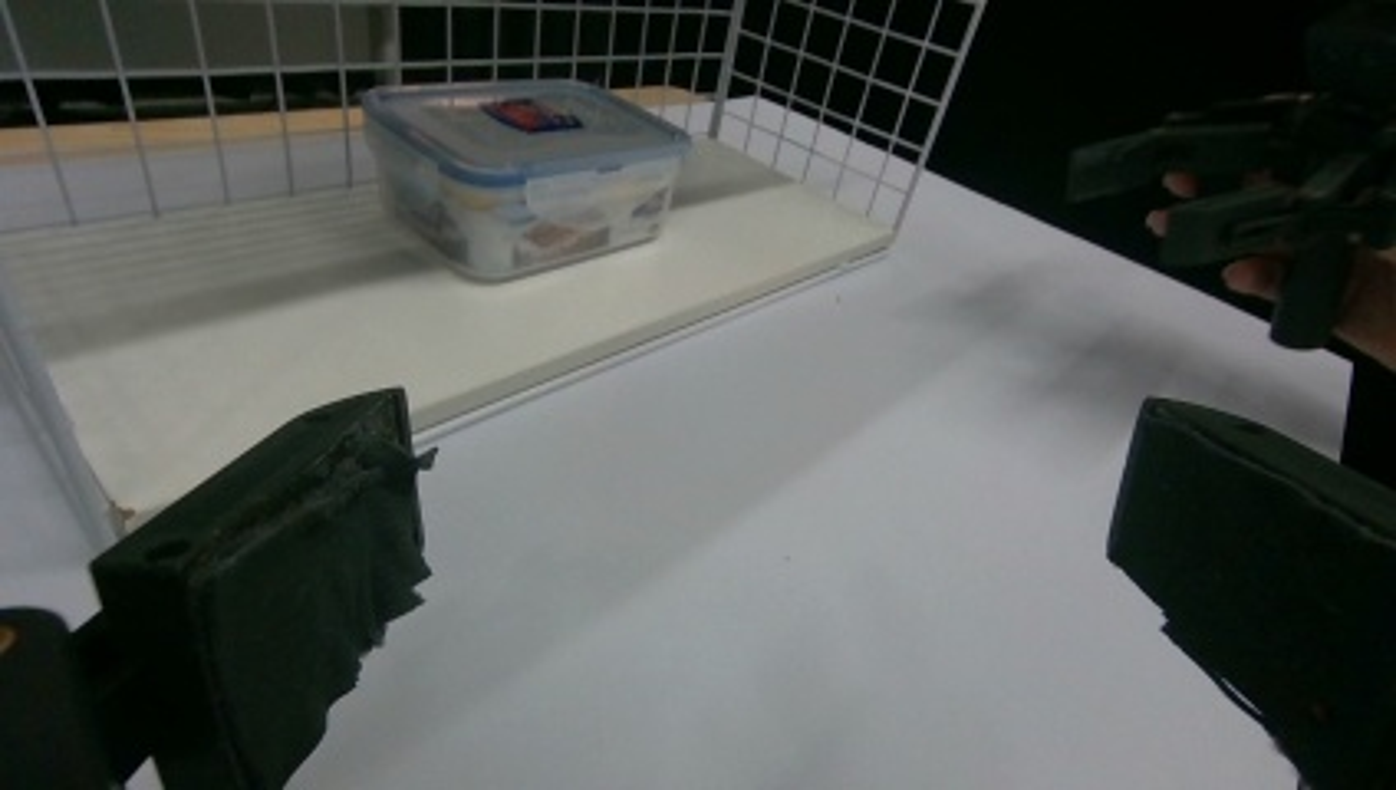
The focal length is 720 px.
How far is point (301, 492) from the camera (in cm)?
6.6
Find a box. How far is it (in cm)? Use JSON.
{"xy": [525, 172], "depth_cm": 26.4}
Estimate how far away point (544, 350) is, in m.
0.266
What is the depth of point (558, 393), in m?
0.269
